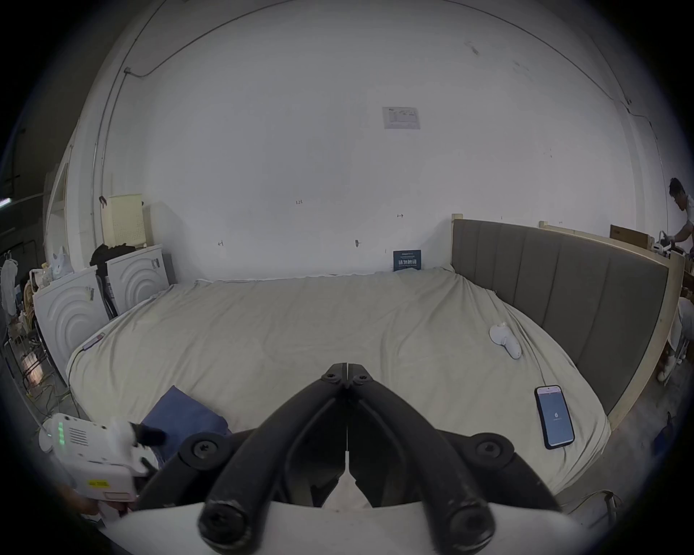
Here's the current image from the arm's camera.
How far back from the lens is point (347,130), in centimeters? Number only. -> 104.7
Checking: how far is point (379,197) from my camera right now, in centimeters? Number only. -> 116.4
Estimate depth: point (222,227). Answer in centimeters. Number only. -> 128.0
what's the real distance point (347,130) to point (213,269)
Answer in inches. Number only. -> 54.3
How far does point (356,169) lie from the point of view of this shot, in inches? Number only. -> 44.1
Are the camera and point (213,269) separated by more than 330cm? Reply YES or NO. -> NO
